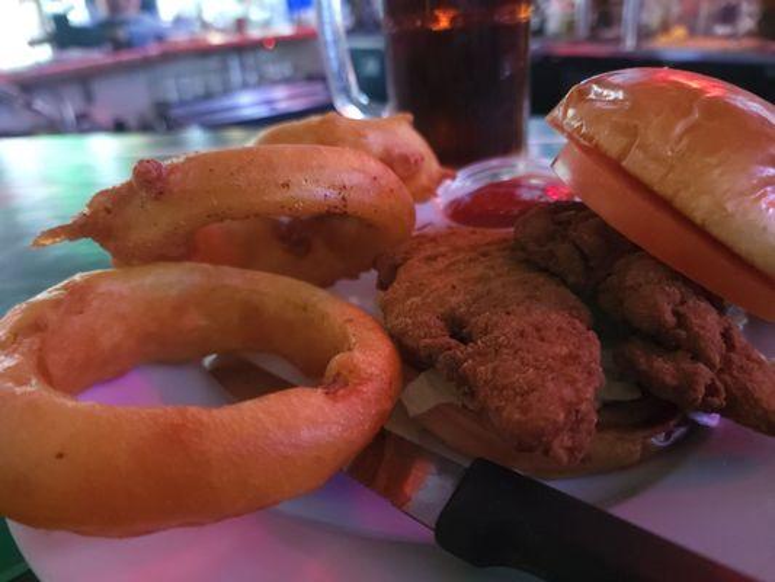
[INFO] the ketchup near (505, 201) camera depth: 42.9 centimeters
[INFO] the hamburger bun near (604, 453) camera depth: 29.0 centimeters
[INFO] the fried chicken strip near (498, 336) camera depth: 28.7 centimeters
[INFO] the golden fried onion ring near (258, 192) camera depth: 32.1 centimeters
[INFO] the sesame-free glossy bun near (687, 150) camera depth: 30.2 centimeters
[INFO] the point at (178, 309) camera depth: 33.1 centimeters
